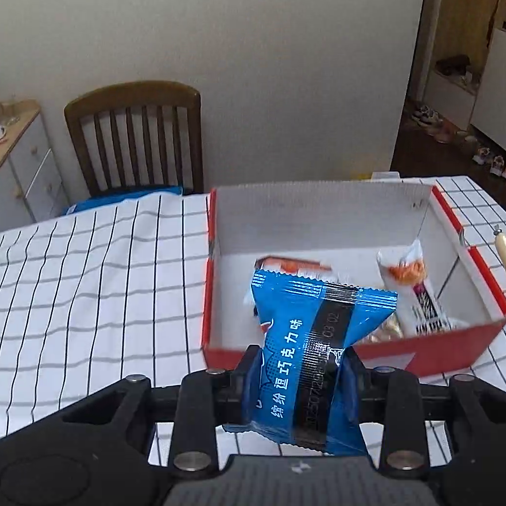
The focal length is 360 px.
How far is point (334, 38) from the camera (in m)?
1.002
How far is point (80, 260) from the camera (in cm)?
44.5
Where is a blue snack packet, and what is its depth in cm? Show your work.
Pixel: (312, 319)
Endpoints: (297, 445), (325, 282)
Span in the image = sqrt((325 - 297)^2 + (445 - 282)^2) = 165 px
Actual span: about 6.7 cm
Depth = focal length * actual span / span in the image = 360 * 6.7 / 165 = 14.6 cm
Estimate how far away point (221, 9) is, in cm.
83.9
